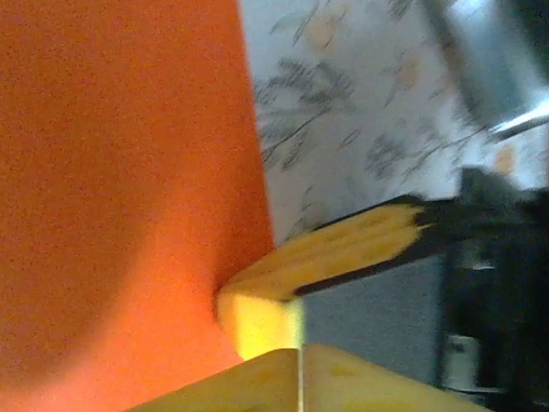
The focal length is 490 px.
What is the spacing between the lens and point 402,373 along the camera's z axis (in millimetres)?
118

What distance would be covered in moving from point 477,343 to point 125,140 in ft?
0.331

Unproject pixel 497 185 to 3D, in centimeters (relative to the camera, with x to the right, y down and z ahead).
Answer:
(6.9, -0.6, 14.8)

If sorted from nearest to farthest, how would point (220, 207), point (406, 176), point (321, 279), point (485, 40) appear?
point (485, 40) → point (321, 279) → point (220, 207) → point (406, 176)

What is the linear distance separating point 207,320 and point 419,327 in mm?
65

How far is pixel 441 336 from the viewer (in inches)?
4.51

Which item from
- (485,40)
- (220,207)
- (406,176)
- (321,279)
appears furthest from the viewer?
(406,176)

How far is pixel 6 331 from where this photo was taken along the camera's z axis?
115 millimetres

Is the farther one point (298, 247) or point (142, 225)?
point (298, 247)

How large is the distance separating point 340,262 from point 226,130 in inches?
1.95

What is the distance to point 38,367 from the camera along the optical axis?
12.2 centimetres

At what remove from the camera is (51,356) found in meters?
0.123

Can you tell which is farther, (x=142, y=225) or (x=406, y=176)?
(x=406, y=176)

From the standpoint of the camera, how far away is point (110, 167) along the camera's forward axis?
12.2 cm

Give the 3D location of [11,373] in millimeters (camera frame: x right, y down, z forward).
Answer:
(-62, 40, 118)

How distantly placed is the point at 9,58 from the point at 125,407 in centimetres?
9.6

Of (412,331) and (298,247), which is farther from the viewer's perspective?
(298,247)

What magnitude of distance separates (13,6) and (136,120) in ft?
0.117

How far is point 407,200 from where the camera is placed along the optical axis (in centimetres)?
15.2

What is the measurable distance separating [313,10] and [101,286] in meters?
0.102

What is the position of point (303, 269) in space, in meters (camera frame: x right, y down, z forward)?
(0.008, 0.017, 0.134)

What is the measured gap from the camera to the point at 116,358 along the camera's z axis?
13.4cm

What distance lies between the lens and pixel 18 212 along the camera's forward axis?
0.112 metres
